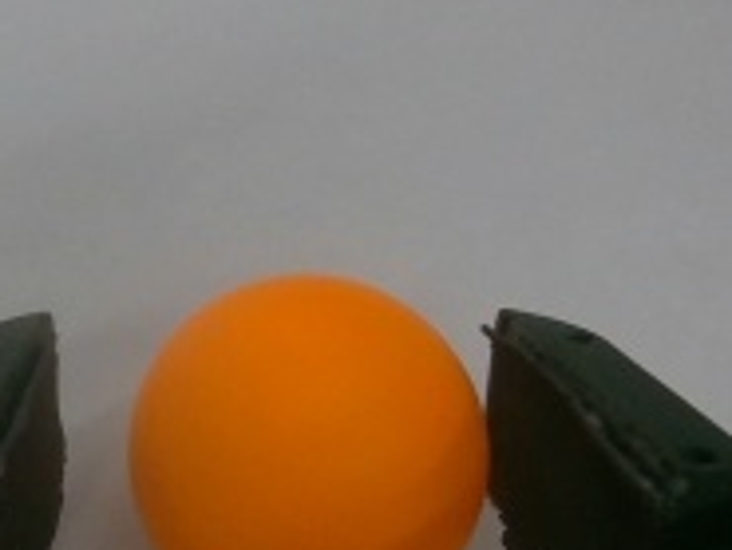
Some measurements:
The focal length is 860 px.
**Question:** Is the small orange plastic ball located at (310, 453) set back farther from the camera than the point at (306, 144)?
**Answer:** no

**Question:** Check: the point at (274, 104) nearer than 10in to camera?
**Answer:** yes

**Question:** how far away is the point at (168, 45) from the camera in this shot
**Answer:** approx. 6.3in

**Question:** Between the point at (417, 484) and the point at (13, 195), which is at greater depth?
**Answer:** the point at (13, 195)

